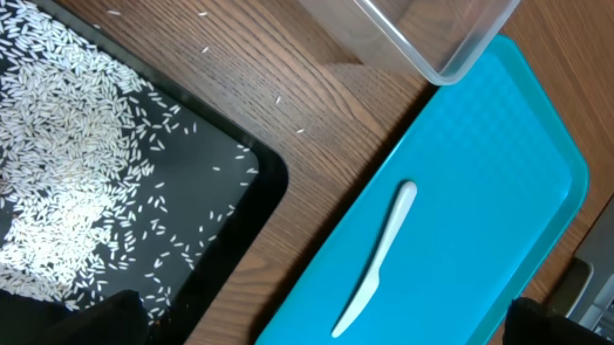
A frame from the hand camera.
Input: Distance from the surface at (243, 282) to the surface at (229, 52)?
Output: 7.5 in
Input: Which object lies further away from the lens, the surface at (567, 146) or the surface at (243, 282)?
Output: The surface at (567, 146)
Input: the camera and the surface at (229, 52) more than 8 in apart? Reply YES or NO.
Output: YES
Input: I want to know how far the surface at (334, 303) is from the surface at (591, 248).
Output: 16.2 in
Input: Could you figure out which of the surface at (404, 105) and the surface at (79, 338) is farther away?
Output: The surface at (404, 105)
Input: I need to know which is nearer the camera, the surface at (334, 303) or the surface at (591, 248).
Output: The surface at (334, 303)
